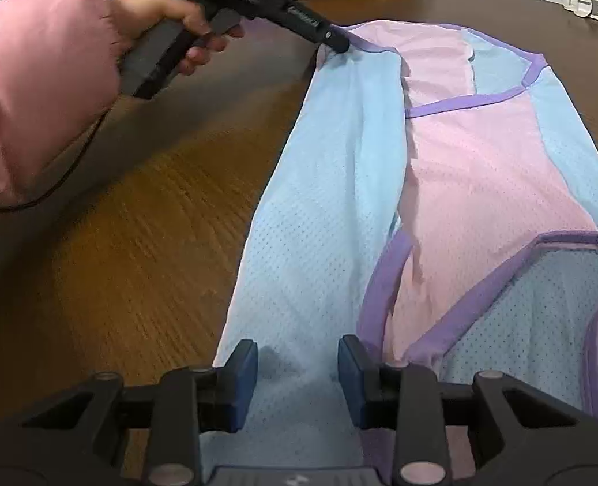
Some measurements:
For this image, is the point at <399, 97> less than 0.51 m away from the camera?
yes

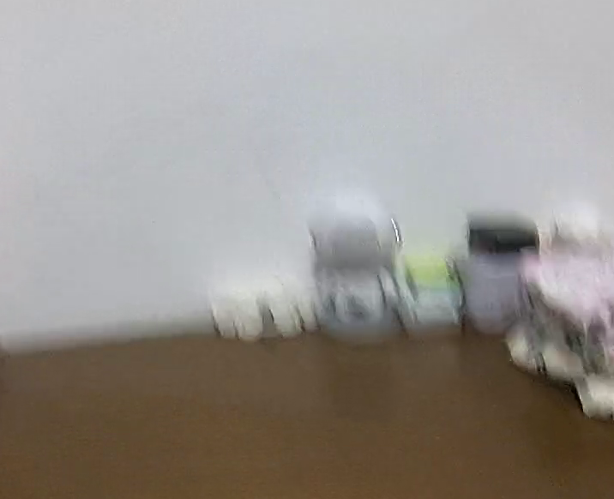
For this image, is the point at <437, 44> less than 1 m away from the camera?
yes

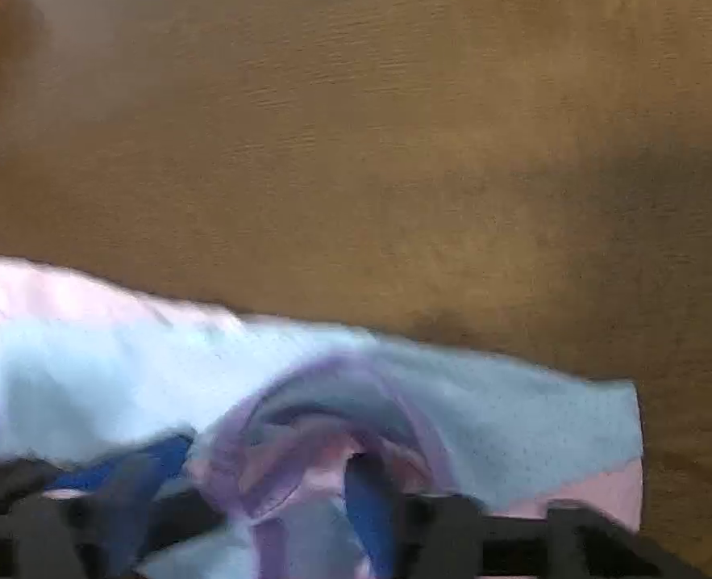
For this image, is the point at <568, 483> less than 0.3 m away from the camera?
yes

